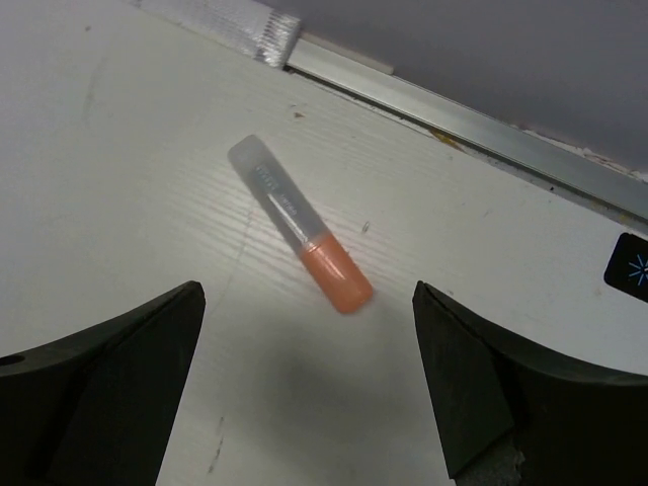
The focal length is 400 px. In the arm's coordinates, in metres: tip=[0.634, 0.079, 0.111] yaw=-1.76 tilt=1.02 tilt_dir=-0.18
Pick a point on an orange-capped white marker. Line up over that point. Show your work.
Orange-capped white marker: pixel (300, 225)
Going straight down, the gripper lands at: (315, 296)
Error right in the picture ~ -0.009 m
Error up in the picture ~ 0.042 m
Picture right, in the arm's axes = (cos(yaw), sin(yaw)) = (cos(-1.76), sin(-1.76)) = (-0.188, -0.982)
Picture up, in the arm's axes = (-sin(yaw), cos(yaw)) = (0.982, -0.188)
Move = error right * picture right + error up * picture up = -0.009 * (-0.188, -0.982) + 0.042 * (0.982, -0.188) = (0.043, 0.001) m
Target = tip + move = (0.634, 0.079) + (0.043, 0.001) = (0.677, 0.080) m
Length of the move = sqrt(0.043**2 + 0.001**2) = 0.043 m
Lined up to begin with (within 0.02 m)? 0.043 >= 0.02, so no
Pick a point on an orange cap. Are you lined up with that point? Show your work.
Orange cap: pixel (327, 260)
Going straight down, the gripper lands at: (315, 296)
Error right in the picture ~ 0.007 m
Error up in the picture ~ 0.020 m
Picture right, in the arm's axes = (cos(yaw), sin(yaw)) = (cos(-1.76), sin(-1.76)) = (-0.188, -0.982)
Picture up, in the arm's axes = (-sin(yaw), cos(yaw)) = (0.982, -0.188)
Move = error right * picture right + error up * picture up = 0.007 * (-0.188, -0.982) + 0.020 * (0.982, -0.188) = (0.018, -0.011) m
Target = tip + move = (0.634, 0.079) + (0.018, -0.011) = (0.652, 0.068) m
Length of the move = sqrt(0.018**2 + (-0.011)**2) = 0.021 m
Lined up (within 0.02 m)? 0.021 >= 0.02, so no
